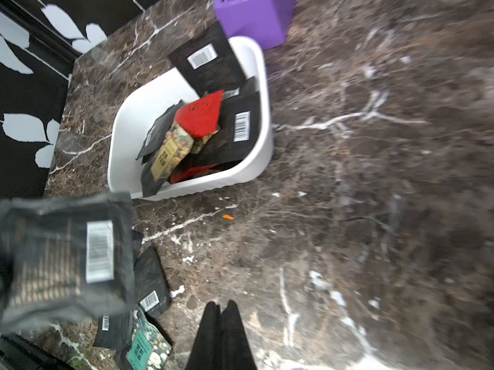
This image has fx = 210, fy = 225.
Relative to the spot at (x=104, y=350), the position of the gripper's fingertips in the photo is higher.
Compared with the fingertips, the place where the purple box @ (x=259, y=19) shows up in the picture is higher.
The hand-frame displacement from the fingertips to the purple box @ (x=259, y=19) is 0.05 m right, 0.15 m up and 0.27 m forward.
